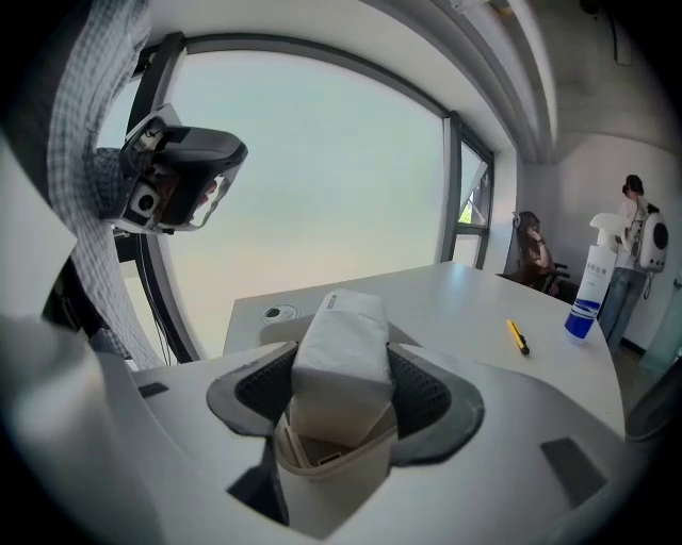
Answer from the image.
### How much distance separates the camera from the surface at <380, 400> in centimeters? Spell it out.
eight centimetres

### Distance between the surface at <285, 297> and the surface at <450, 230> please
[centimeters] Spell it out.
one hundred seventeen centimetres

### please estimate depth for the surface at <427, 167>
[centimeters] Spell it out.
eighty-eight centimetres

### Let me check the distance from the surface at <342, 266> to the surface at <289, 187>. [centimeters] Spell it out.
forty-five centimetres

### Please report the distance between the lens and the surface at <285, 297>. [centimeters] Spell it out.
thirty-three centimetres

